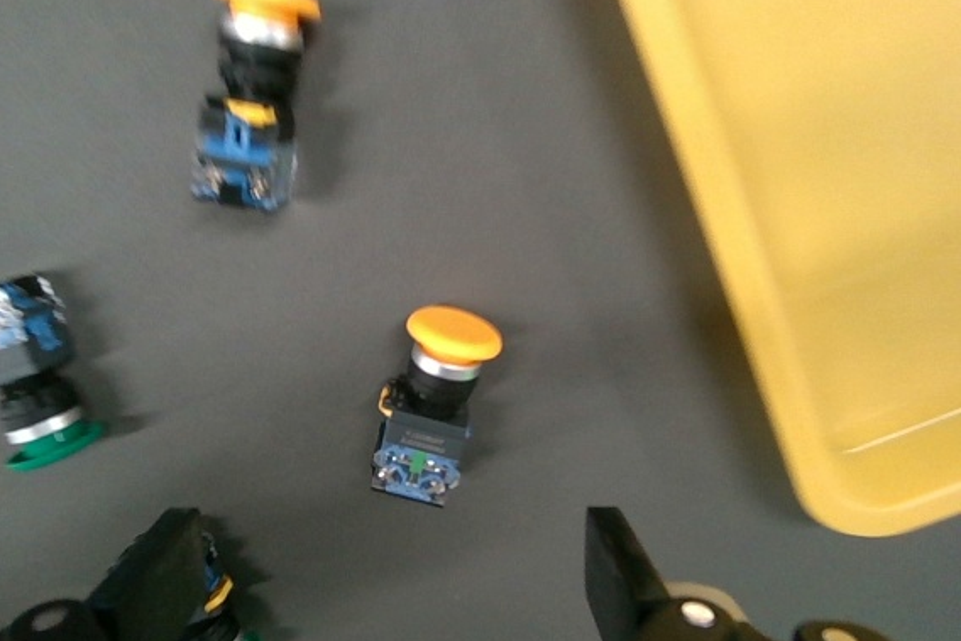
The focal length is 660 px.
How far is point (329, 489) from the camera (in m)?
0.31
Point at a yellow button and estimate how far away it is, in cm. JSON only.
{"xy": [455, 335], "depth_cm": 26.0}
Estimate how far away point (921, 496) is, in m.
0.27
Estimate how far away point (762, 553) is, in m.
0.31
